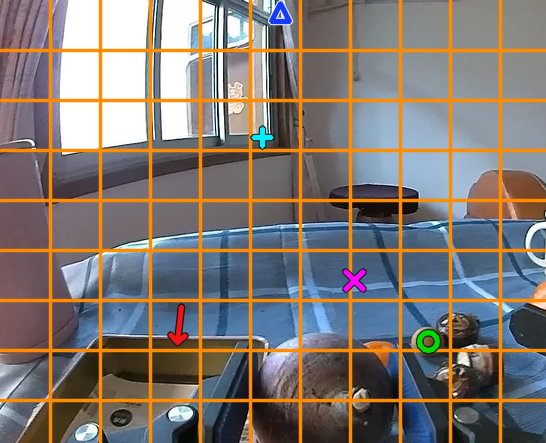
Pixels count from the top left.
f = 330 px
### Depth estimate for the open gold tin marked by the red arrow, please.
Estimated at 234 mm.

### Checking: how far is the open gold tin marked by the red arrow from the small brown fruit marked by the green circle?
Somewhere around 206 mm.

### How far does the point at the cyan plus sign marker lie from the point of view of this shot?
I'd say 2306 mm.

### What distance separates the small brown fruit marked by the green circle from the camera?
Maybe 245 mm.

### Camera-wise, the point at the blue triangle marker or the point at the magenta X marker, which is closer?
The point at the magenta X marker is nearer the lens.

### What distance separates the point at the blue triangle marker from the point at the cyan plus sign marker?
Somewhere around 1014 mm.

